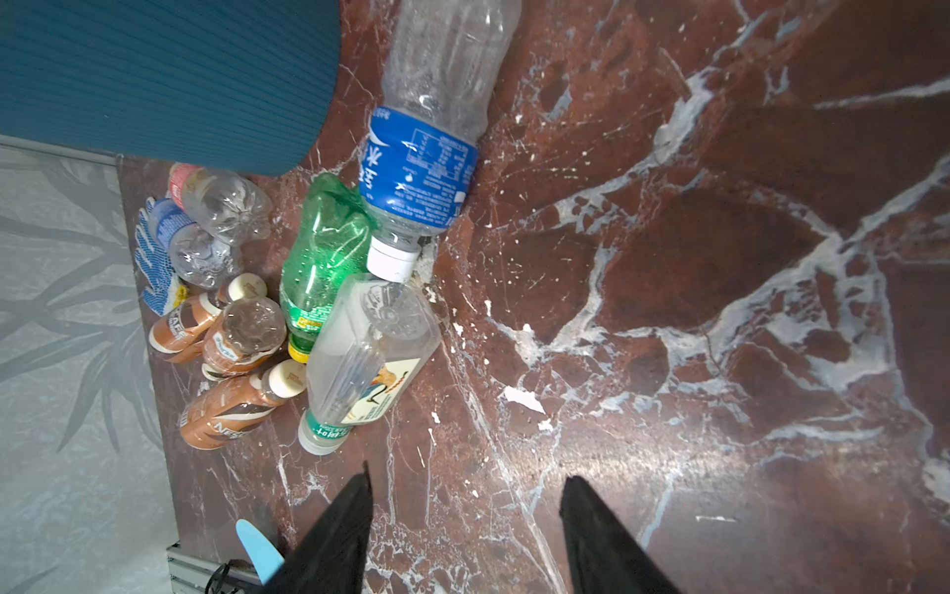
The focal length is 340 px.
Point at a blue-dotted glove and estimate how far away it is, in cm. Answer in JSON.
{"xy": [166, 293], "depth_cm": 51.4}
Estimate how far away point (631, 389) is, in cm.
17.8
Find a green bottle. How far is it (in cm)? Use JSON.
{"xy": [331, 246], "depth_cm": 21.8}
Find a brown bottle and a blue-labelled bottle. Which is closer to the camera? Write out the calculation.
Brown bottle: at (239, 403), depth ~ 32.7 cm
Blue-labelled bottle: at (453, 35), depth ~ 16.0 cm
Comparison: 16.0 < 32.7
Closer to the camera: blue-labelled bottle
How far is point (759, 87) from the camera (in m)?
0.14
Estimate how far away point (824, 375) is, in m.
0.14
